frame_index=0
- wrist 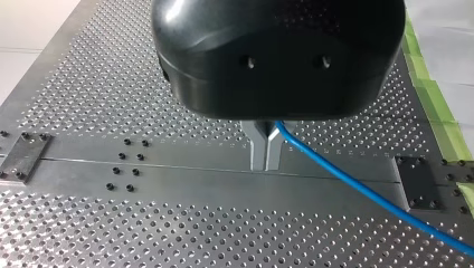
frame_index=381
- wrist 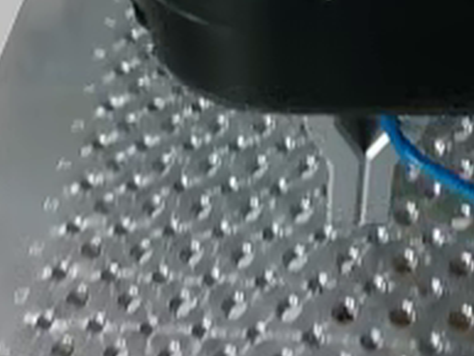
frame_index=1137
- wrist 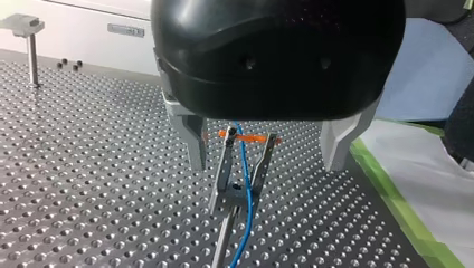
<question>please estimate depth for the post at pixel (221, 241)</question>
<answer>24.1 cm</answer>
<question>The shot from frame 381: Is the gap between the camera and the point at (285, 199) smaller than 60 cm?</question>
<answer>yes</answer>
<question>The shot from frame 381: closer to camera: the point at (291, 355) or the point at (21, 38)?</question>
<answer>the point at (291, 355)</answer>
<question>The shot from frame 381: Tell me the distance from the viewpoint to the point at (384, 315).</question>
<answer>25.6 cm</answer>
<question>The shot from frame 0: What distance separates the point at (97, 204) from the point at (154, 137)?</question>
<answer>14.6 cm</answer>
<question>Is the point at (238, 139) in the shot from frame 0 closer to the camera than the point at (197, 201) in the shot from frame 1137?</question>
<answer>no</answer>
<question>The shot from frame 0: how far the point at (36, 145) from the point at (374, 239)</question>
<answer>54.4 cm</answer>
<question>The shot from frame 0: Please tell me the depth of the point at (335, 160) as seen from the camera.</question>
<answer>56.2 cm</answer>
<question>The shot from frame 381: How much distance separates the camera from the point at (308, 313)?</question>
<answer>26.3 cm</answer>
